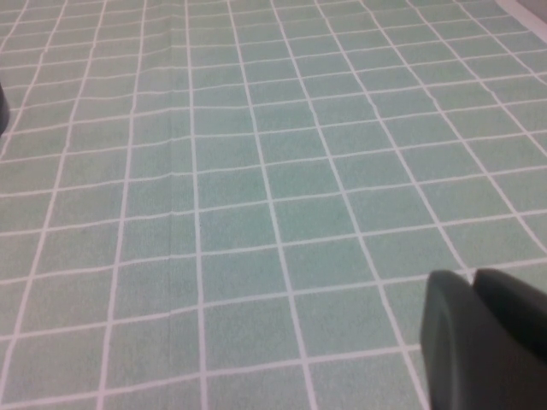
- the point at <59, 300> distance from lens: 29.0 cm
- farther from lens, the point at <178, 197> or the point at <478, 350>: the point at <178, 197>
- the point at <530, 205> vs the point at <308, 328> farther: the point at <530, 205>
- depth at the point at <355, 86>: 45.3 cm
